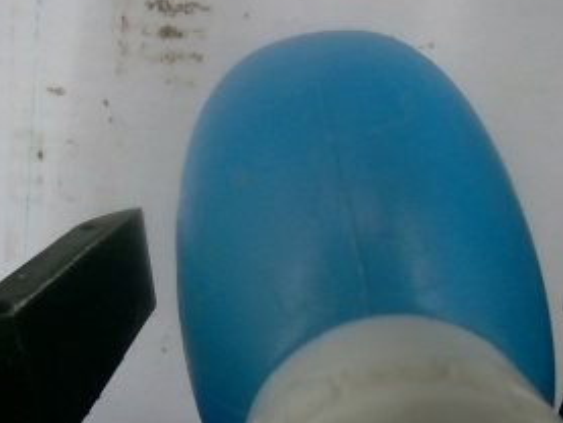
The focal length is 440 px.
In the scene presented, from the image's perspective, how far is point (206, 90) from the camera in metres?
0.210

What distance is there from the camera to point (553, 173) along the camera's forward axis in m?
0.207

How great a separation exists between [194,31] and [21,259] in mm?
143

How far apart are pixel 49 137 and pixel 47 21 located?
0.053 metres

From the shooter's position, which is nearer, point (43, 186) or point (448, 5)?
point (448, 5)

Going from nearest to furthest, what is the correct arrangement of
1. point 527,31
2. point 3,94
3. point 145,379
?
point 527,31 < point 3,94 < point 145,379

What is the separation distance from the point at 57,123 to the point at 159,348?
0.124 meters

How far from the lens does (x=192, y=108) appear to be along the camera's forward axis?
0.697 ft

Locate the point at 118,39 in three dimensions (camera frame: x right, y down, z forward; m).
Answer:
(-0.074, -0.079, 0.208)

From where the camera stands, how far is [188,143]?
21.6 cm

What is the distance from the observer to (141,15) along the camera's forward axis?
8.09 inches

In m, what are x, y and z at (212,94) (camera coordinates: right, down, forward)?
(-0.032, -0.055, 0.209)

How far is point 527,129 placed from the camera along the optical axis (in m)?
0.204

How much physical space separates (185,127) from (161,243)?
5.9 centimetres

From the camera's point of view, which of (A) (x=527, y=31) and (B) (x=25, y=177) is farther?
(B) (x=25, y=177)

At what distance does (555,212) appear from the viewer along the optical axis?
0.211 m

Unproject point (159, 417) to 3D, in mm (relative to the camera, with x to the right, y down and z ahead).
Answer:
(-66, 113, 246)

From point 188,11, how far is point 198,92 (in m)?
0.036

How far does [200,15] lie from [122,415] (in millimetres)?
211

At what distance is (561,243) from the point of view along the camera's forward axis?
8.42 inches

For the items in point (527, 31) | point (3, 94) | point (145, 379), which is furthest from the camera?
point (145, 379)

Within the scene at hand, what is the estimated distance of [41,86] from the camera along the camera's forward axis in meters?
0.215

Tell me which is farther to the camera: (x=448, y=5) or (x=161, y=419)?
(x=161, y=419)
